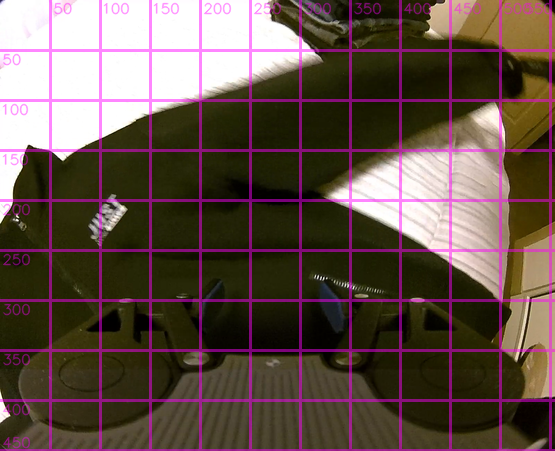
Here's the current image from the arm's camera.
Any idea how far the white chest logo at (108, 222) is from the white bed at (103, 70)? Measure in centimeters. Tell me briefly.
I'd say 35.5 cm.

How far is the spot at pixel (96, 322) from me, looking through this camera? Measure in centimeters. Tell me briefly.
Depth: 7.1 cm.

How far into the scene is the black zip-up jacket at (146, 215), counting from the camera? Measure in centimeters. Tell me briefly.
Somewhere near 23.7 cm.

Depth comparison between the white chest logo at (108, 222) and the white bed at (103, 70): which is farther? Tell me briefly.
That would be the white bed.

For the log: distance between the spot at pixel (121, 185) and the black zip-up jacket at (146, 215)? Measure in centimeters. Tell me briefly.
Somewhere around 5.3 cm.

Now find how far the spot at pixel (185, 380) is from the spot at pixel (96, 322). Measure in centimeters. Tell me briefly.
Looks like 4.4 cm.

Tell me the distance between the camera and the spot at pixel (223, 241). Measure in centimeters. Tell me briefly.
Maybe 23.6 cm.

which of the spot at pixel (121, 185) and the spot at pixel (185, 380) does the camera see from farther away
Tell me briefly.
My answer is the spot at pixel (121, 185).

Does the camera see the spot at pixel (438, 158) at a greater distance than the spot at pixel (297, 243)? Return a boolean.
True

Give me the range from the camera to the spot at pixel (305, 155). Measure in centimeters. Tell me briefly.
Roughly 25.0 cm from the viewpoint.

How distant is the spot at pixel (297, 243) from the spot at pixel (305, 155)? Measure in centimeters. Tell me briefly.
Straight line: 8.7 cm.

